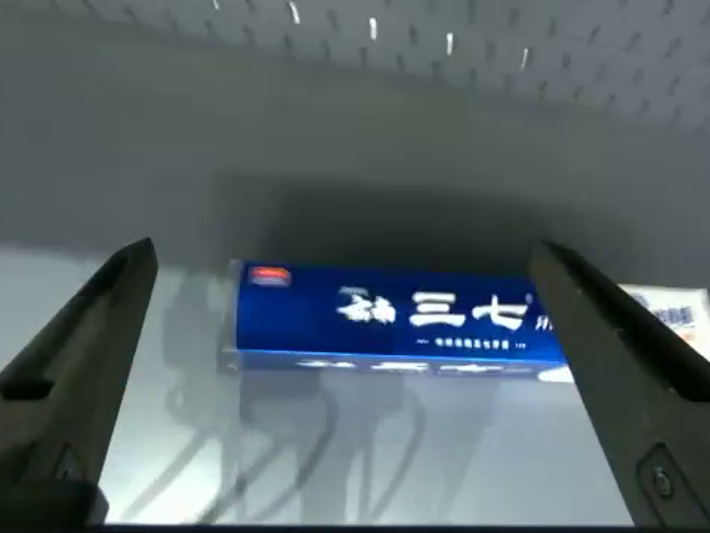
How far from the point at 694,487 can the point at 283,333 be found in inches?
5.68

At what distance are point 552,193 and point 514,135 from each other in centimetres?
4.5

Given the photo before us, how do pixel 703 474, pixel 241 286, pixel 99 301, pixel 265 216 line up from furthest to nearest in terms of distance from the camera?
pixel 265 216 > pixel 241 286 > pixel 99 301 > pixel 703 474

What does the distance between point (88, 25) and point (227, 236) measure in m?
0.16

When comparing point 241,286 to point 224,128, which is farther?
point 224,128

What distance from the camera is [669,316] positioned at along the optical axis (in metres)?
0.24

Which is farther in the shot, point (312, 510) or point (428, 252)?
point (428, 252)

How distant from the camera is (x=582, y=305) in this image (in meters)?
0.11

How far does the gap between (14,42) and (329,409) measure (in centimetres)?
27.8

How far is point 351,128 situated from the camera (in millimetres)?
303

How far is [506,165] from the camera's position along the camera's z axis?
1.040 feet

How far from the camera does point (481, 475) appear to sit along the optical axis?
0.792 feet

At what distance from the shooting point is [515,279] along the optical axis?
0.23 m

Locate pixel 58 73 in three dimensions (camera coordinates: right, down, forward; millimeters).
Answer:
(-172, -112, 272)

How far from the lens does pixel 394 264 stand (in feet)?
0.92

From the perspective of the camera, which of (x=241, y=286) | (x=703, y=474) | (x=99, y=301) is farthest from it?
(x=241, y=286)

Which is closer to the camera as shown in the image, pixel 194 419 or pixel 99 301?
pixel 99 301

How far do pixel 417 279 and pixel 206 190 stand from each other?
0.433 ft

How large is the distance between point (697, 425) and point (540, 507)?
19.2cm

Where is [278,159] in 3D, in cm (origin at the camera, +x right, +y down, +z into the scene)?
(-4.4, -6.3, 28.6)

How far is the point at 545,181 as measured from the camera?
1.046 feet

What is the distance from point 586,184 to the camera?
0.32 meters

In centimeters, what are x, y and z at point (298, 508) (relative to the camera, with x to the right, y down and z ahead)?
(-2.5, 10.9, 21.7)
